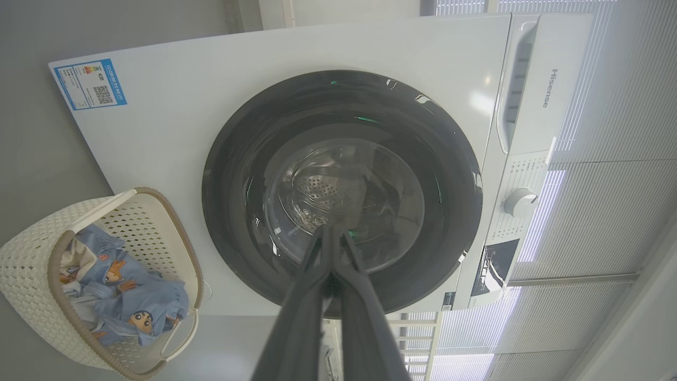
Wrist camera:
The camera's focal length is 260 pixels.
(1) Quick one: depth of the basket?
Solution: 45.5 cm
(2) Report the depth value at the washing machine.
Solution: 38.1 cm
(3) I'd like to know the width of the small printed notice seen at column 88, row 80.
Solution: 6.4 cm
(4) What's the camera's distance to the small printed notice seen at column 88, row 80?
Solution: 36.7 cm
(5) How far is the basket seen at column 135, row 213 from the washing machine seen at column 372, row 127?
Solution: 43.5 cm
